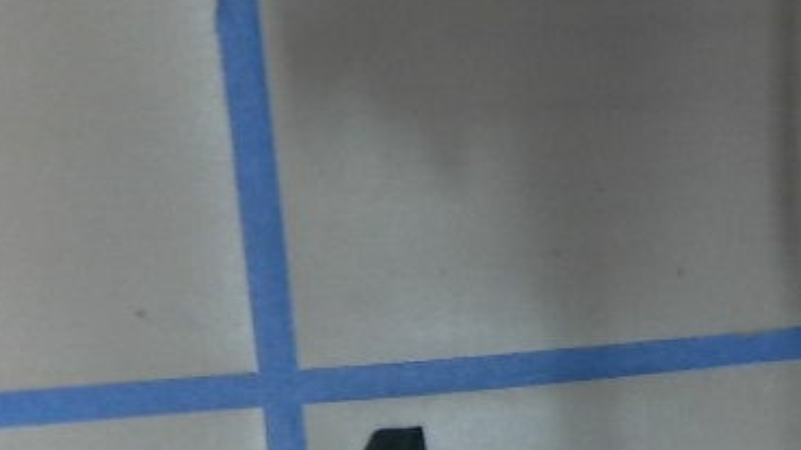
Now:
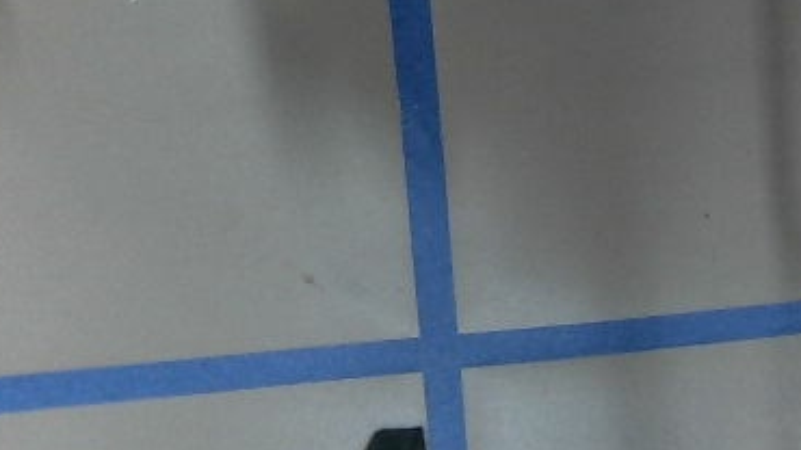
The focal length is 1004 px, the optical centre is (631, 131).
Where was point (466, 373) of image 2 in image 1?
[308, 408]
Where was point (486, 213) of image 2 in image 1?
[324, 248]
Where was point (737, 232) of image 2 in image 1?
[589, 270]
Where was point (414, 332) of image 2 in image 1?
[252, 367]
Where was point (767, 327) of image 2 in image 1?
[621, 365]
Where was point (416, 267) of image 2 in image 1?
[252, 302]
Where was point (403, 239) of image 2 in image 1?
[238, 273]
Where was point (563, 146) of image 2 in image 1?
[405, 181]
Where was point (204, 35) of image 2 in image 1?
[22, 65]
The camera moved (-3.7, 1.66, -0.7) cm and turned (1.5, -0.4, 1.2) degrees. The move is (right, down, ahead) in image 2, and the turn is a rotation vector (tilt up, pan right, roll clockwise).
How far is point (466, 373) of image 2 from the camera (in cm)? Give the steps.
Match in image 1: (308, 408)
Lens distortion: small
Corrected for the turn = (308, 408) rotated by (-1.5, 0.4, -1.2) degrees = (319, 443)
Shift in x = 319 - 466 = -147 px
Pixels from centre = 319 - 631 = -312 px
Depth = (focal length * move right - pixels from centre * move ahead) / shift = (1004 * (-3.7) - (-312) * (-0.7)) / (-147) = (-3714.8 - 218.4) / (-147) = -3933.2 / (-147) = 26.8 cm
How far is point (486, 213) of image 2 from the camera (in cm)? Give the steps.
Match in image 1: (324, 248)
Lens distortion: small
Corrected for the turn = (324, 248) rotated by (-1.5, 0.4, -1.2) degrees = (333, 281)
Shift in x = 333 - 486 = -153 px
Pixels from centre = 333 - 631 = -298 px
Depth = (focal length * move right - pixels from centre * move ahead) / shift = (1004 * (-3.7) - (-298) * (-0.7)) / (-153) = (-3714.8 - 208.6) / (-153) = -3923.4 / (-153) = 25.6 cm
